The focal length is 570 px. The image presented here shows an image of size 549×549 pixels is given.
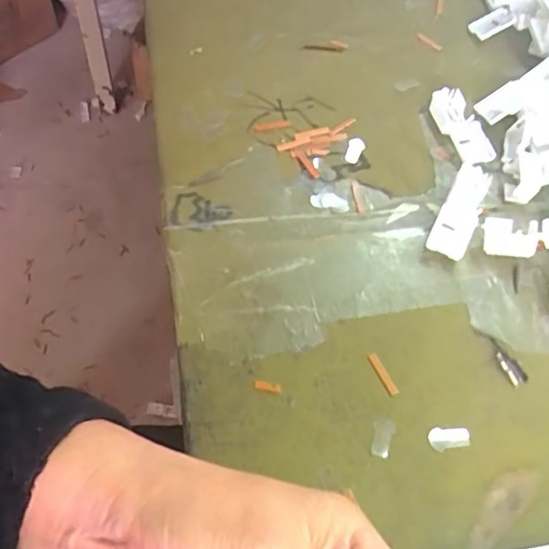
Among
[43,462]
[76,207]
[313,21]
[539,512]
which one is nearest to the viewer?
[43,462]

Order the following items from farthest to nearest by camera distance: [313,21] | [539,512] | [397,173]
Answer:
[313,21] > [397,173] > [539,512]

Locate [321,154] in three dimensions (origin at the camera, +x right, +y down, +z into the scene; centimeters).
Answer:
(2.8, -7.1, 33.6)

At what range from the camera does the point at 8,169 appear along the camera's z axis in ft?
4.211

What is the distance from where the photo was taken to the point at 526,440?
0.251 meters

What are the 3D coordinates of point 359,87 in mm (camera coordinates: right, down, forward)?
(55, -121, 368)

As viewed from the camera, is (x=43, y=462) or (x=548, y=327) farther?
(x=548, y=327)

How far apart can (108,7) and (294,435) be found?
4.937ft

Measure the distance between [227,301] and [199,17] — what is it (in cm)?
22.7

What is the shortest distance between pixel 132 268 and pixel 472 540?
1.023 meters

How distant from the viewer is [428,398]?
0.856ft

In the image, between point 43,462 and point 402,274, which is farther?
point 402,274

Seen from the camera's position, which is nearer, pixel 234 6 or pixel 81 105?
pixel 234 6

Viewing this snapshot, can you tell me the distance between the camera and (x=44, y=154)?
1.326 metres

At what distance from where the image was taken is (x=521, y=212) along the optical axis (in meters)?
0.320

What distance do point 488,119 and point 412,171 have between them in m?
0.067

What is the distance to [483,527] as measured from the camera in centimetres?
23.1

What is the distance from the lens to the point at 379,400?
0.259m

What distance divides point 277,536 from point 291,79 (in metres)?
0.283

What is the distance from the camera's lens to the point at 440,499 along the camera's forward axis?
0.779 feet

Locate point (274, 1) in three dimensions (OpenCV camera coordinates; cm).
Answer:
(0.0, -19.9, 41.4)

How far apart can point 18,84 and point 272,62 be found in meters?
1.288

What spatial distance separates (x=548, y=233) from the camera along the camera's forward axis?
0.289 metres
